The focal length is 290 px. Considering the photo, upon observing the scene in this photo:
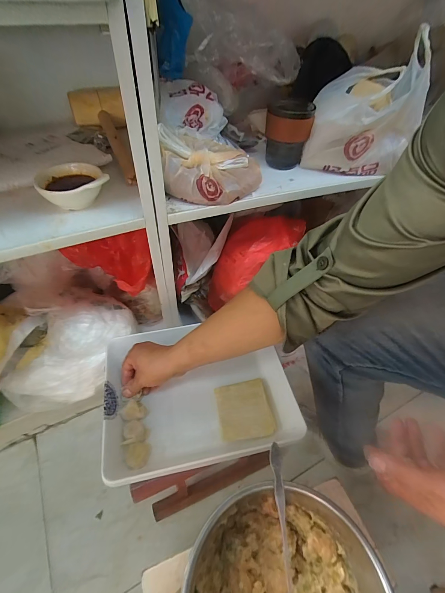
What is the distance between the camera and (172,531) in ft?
2.068

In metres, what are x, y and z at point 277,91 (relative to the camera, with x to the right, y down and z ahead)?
(0.122, -0.458, 0.647)

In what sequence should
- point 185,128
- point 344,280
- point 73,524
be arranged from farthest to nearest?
point 73,524
point 185,128
point 344,280

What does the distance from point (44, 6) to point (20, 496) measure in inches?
34.06

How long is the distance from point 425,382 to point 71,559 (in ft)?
2.452

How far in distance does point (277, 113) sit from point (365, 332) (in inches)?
15.54

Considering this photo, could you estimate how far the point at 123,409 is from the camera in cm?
49.5

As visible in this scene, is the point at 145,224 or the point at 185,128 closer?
the point at 145,224

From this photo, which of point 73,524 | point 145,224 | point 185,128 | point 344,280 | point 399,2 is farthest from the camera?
point 399,2

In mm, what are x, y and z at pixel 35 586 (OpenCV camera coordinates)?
(-364, 564, 562)

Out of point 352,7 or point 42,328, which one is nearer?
point 42,328

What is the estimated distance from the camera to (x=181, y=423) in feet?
1.685

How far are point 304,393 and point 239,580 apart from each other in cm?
66.7

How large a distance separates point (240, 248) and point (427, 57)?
1.438 feet

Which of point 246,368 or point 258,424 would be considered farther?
point 246,368

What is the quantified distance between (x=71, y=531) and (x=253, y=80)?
1.029 metres

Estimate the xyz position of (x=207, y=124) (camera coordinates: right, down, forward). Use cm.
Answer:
(-2.8, -31.5, 53.0)

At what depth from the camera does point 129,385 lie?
0.512 metres

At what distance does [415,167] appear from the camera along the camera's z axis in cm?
22.9

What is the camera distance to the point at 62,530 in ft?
2.038

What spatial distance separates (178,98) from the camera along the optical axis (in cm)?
50.0

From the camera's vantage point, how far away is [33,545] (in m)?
0.599

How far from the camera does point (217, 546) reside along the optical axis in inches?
12.87
